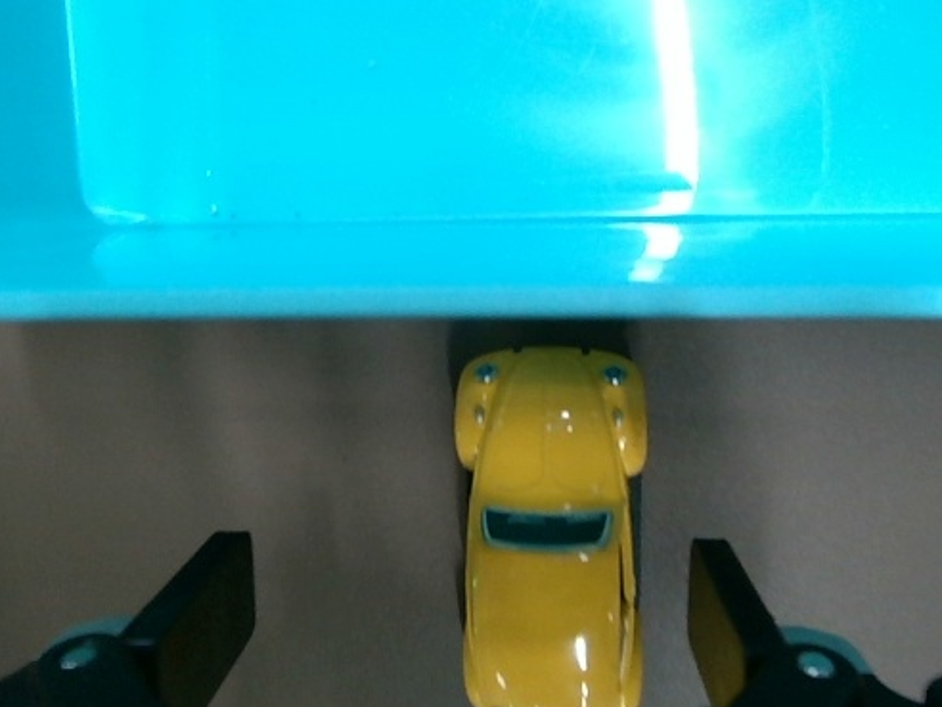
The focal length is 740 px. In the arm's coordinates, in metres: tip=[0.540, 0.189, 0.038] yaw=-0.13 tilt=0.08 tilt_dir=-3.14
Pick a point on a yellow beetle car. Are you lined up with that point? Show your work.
Yellow beetle car: pixel (548, 420)
Going straight down, the gripper lands at: (479, 558)
Error right in the picture ≈ 0.016 m
Error up in the picture ≈ 0.030 m
Picture right, in the arm's axes = (cos(yaw), sin(yaw)) = (cos(-0.13), sin(-0.13)) = (0.992, -0.130)
Picture up, in the arm's axes = (-sin(yaw), cos(yaw)) = (0.130, 0.992)
Move = error right * picture right + error up * picture up = 0.016 * (0.992, -0.130) + 0.030 * (0.130, 0.992) = (0.020, 0.028) m
New position = tip + move = (0.540, 0.189) + (0.020, 0.028) = (0.560, 0.217) m
Distance to move = sqrt(0.020^2 + 0.028^2) = 0.034 m
Lined up (within 0.02 m)? 0.034 >= 0.02, so no
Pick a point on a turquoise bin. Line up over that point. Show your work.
Turquoise bin: pixel (272, 71)
Going straight down, the gripper lands at: (479, 558)
Error right in the picture ≈ -0.055 m
Error up in the picture ≈ 0.120 m
Picture right, in the arm's axes = (cos(yaw), sin(yaw)) = (cos(-0.13), sin(-0.13)) = (0.992, -0.130)
Picture up, in the arm's axes = (-sin(yaw), cos(yaw)) = (0.130, 0.992)
Move = error right * picture right + error up * picture up = -0.055 * (0.992, -0.130) + 0.120 * (0.130, 0.992) = (-0.039, 0.126) m
New position = tip + move = (0.540, 0.189) + (-0.039, 0.126) = (0.501, 0.315) m
Distance to move = sqrt((-0.039)^2 + 0.126^2) = 0.132 m
Already lined up (within 0.02 m)? 0.132 >= 0.02, so no
